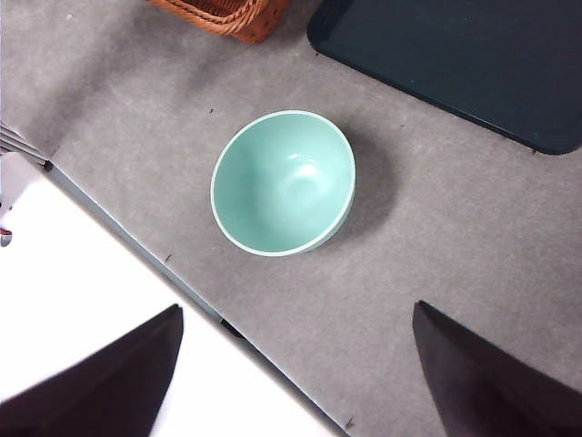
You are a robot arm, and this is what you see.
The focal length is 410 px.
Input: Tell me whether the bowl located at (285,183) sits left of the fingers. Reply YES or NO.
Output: YES
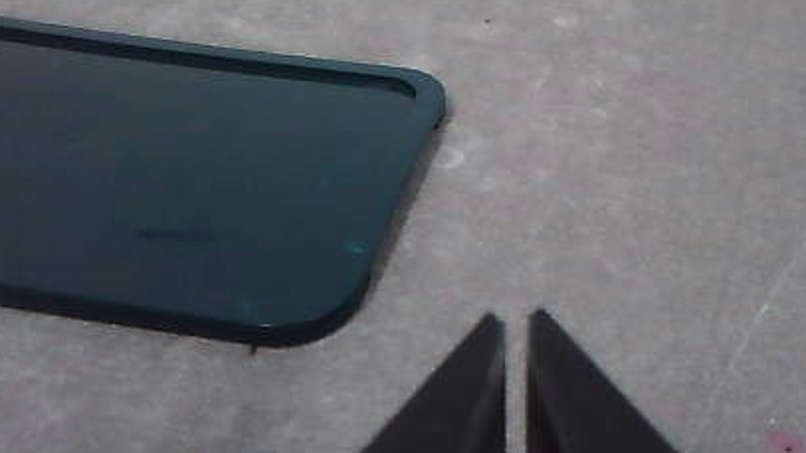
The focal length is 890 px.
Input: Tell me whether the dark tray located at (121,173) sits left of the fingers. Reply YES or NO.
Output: YES
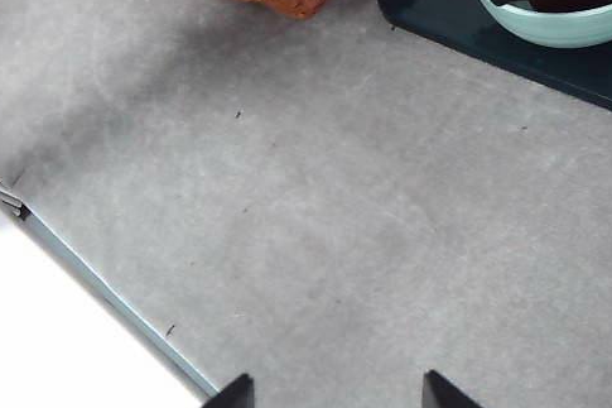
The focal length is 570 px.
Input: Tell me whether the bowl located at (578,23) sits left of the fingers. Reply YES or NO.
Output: NO
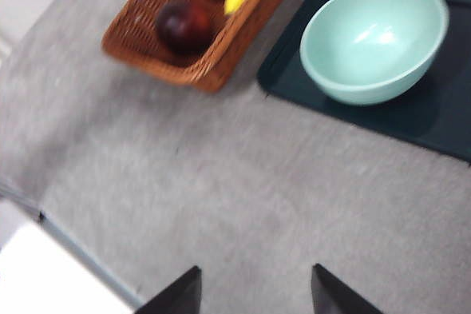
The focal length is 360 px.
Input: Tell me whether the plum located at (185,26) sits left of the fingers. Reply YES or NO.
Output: YES
